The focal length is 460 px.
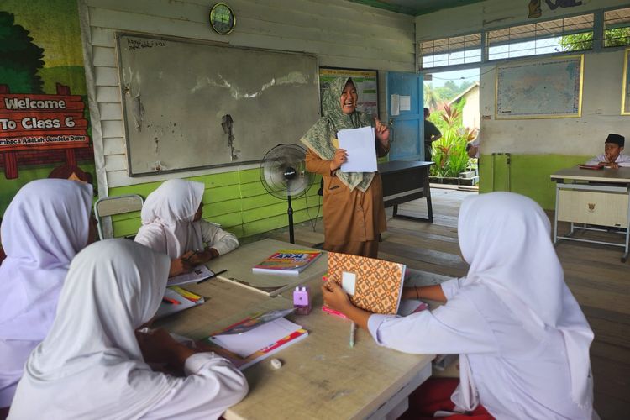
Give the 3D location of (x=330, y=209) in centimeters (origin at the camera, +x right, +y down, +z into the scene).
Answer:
(11, 0, 314)

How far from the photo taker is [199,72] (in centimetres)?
434

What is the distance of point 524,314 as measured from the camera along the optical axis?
1.19m

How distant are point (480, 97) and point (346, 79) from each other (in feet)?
13.3

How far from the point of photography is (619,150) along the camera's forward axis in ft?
15.0

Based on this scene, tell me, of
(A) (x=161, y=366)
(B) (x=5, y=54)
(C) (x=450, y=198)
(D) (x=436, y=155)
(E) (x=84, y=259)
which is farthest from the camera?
(D) (x=436, y=155)

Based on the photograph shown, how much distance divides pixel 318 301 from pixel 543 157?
5245 mm

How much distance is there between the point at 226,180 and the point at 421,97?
3.78 metres

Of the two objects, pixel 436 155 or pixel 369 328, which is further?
pixel 436 155

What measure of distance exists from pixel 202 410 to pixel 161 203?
1470 mm

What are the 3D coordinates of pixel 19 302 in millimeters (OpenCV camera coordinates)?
(-954, 300, 1476)

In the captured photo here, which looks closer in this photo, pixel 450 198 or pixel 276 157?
pixel 276 157

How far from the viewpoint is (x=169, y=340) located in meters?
1.33

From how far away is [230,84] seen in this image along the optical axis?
4605 mm

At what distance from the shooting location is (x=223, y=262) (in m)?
2.27

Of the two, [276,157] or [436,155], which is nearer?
[276,157]

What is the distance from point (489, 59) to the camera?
6.26m

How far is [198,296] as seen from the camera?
1803 millimetres

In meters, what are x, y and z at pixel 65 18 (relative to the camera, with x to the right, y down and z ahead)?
(-1.88, -1.45, 3.44)

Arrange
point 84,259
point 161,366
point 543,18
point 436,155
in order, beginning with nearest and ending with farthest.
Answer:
point 84,259
point 161,366
point 543,18
point 436,155

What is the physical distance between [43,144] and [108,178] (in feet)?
1.90

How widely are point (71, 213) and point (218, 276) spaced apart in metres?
0.65

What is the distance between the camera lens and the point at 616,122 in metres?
5.32
